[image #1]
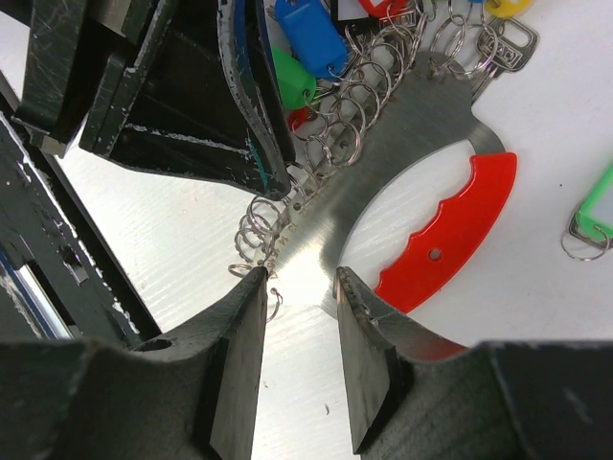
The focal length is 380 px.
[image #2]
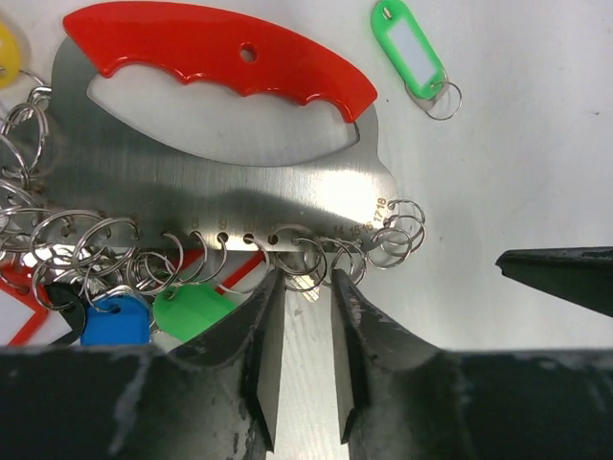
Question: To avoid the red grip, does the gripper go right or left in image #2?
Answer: Right.

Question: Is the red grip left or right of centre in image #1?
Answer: Right.

